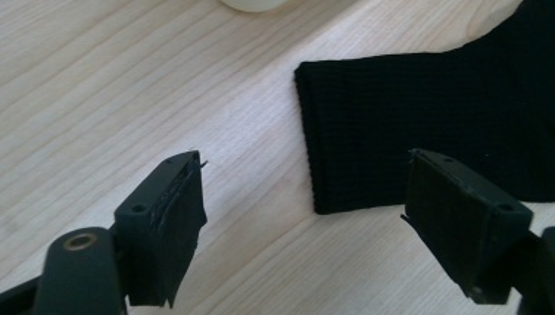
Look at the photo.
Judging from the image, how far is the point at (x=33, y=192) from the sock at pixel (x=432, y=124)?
roughly 197 mm
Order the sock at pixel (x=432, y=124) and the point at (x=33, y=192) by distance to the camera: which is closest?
the point at (x=33, y=192)
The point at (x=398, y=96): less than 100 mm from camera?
no
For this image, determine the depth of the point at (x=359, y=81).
roughly 166 mm
